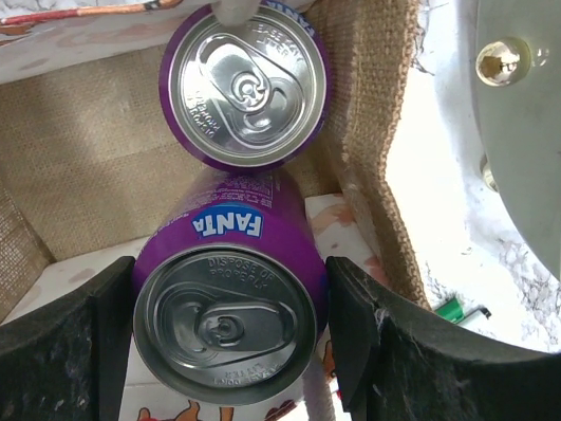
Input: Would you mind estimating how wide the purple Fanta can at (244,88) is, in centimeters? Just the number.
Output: 5.4
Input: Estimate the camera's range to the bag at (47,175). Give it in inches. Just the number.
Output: 10.4
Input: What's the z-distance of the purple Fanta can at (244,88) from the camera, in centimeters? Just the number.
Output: 13.2
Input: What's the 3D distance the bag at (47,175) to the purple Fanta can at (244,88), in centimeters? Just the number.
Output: 18.6
